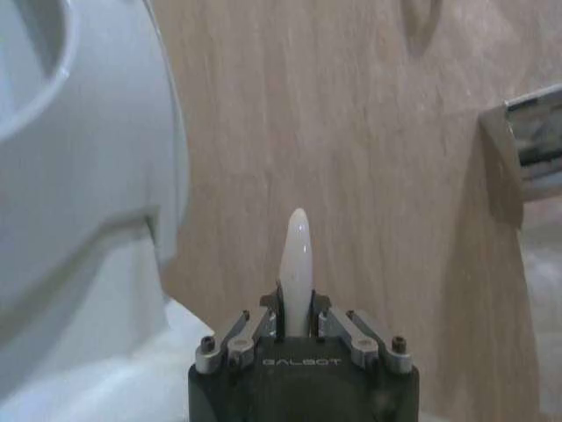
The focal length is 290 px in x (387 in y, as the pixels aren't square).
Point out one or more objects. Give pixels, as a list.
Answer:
- toilet brush (297,265)

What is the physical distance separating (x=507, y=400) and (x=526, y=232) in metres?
0.19

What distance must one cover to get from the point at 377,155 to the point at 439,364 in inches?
10.36

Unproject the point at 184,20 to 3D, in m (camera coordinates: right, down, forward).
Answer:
(-0.175, -0.262, 0.500)

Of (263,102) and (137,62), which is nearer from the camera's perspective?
(137,62)

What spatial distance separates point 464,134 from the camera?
1.320 ft

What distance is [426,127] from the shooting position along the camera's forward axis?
0.41 meters

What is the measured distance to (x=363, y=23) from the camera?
422 millimetres

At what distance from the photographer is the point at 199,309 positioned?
21.69 inches

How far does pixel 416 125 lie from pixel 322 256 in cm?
20.8

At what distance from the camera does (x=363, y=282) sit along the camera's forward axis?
46.1cm

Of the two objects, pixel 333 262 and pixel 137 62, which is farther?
pixel 333 262

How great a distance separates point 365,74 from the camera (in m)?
0.43

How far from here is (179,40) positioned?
50.6 centimetres

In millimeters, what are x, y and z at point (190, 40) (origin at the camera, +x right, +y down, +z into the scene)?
(-164, -236, 500)

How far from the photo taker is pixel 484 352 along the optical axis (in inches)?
16.64

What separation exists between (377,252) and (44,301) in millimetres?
403
